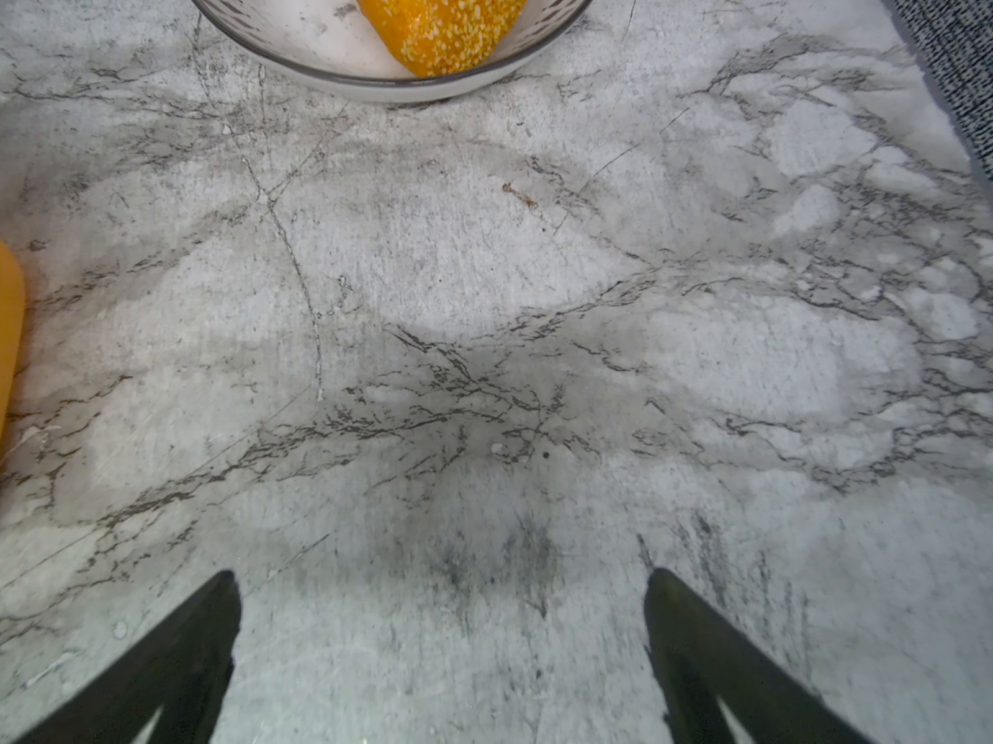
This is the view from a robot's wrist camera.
measured fingertip distance to the white patterned bowl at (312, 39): 245 mm
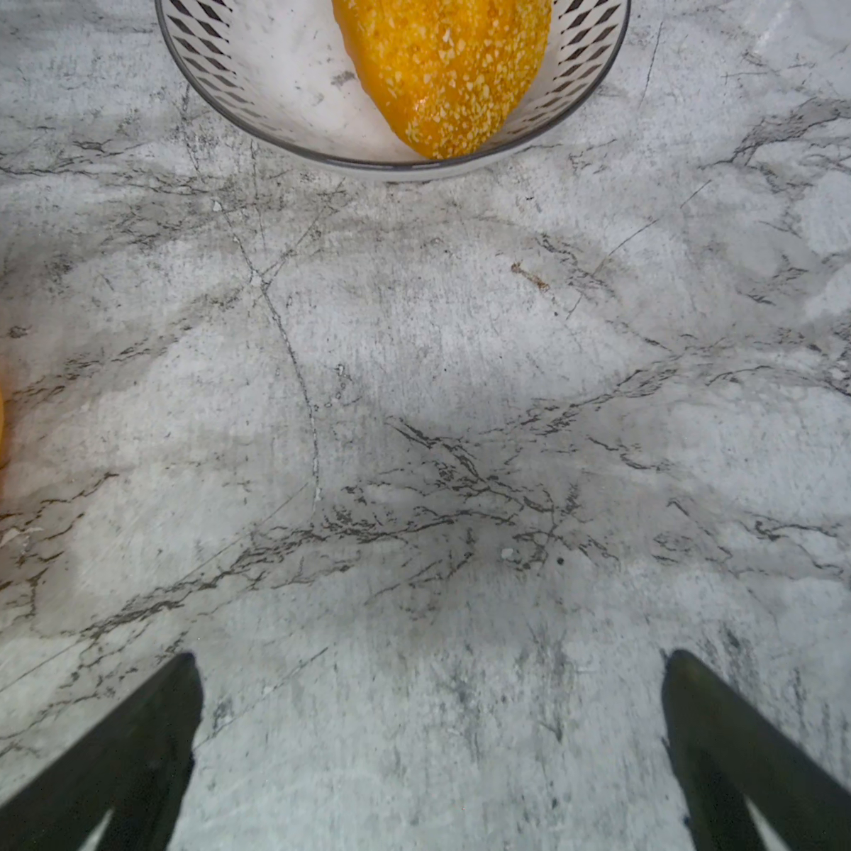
measured fingertip distance to the white patterned bowl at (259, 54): 271 mm
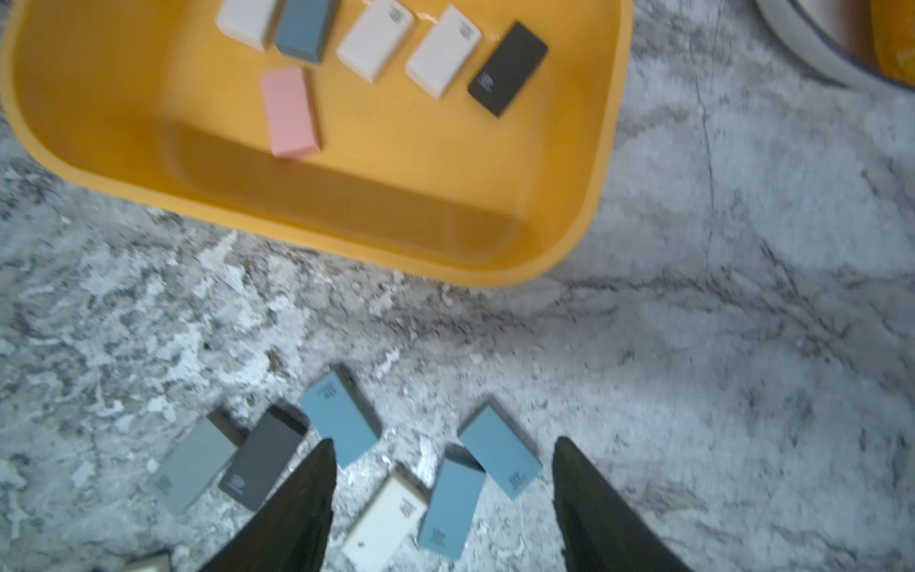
measured fingertip distance to the shallow yellow plastic tub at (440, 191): 143 mm
